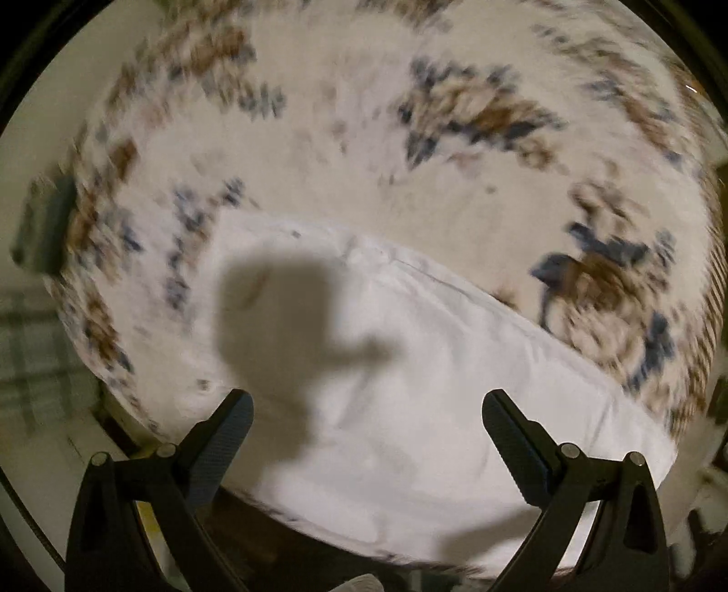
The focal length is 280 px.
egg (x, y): no egg in view
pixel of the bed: column 364, row 137
